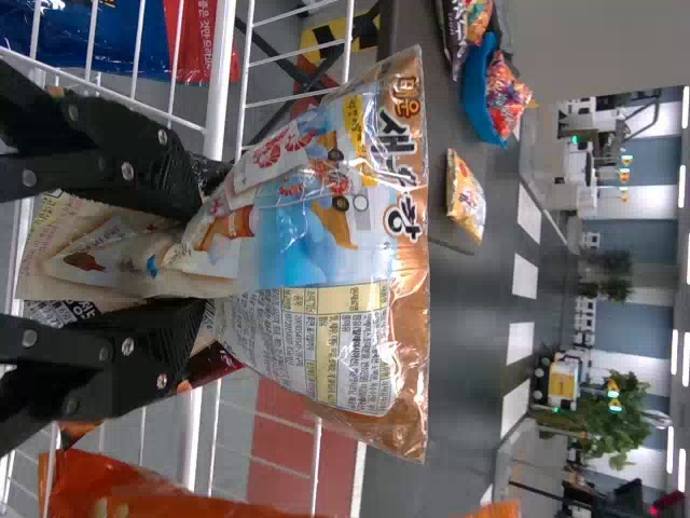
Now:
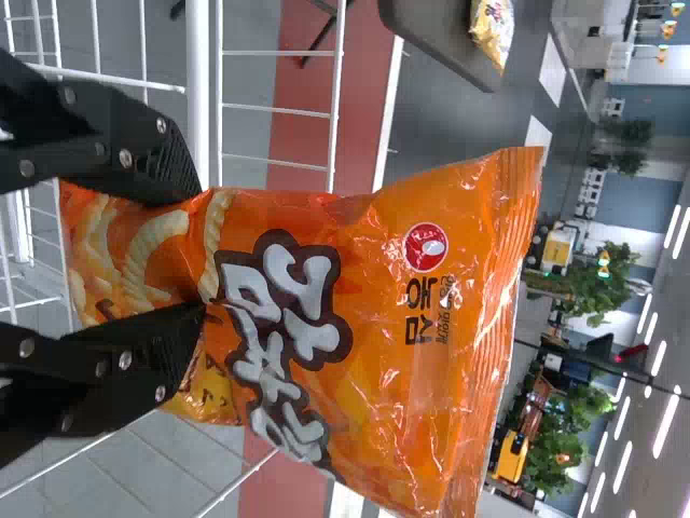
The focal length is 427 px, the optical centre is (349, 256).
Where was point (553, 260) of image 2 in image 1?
[560, 394]
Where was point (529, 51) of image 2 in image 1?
[505, 199]
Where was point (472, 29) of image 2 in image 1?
[450, 213]
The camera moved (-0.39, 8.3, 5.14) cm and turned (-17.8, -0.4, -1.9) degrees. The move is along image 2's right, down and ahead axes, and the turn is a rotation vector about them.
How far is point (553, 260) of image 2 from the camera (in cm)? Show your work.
Same point in image 1: (560, 394)
Lens distortion: small
Without the rotation = (560, 394) rotated by (17.8, 0.4, 1.9) degrees = (551, 264)
Parallax in y = 264 - 260 = 4 px, too small to triangulate
Depth by eye ~ 717.7 cm
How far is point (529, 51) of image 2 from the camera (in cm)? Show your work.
Same point in image 1: (505, 199)
Lens distortion: small
Without the rotation = (505, 199) rotated by (17.8, 0.4, 1.9) degrees = (528, 59)
Parallax in y = 59 - 51 = 8 px, too small to triangulate
Depth by eye ~ 458.2 cm
